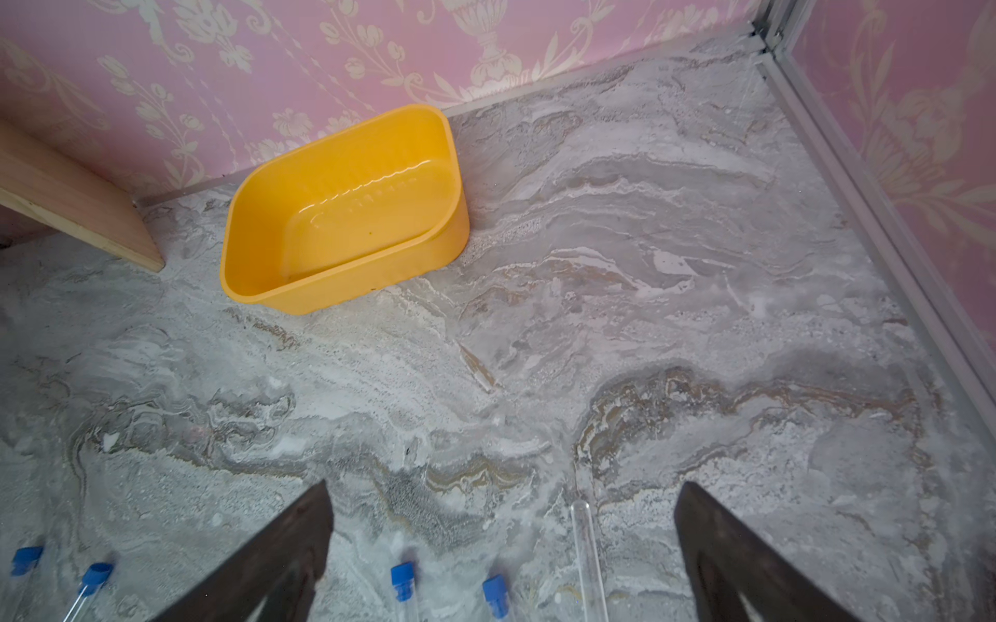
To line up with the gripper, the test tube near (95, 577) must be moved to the right in this image.
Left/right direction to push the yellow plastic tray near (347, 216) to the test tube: left.
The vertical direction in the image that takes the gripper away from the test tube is up.
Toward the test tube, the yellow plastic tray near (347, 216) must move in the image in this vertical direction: down.
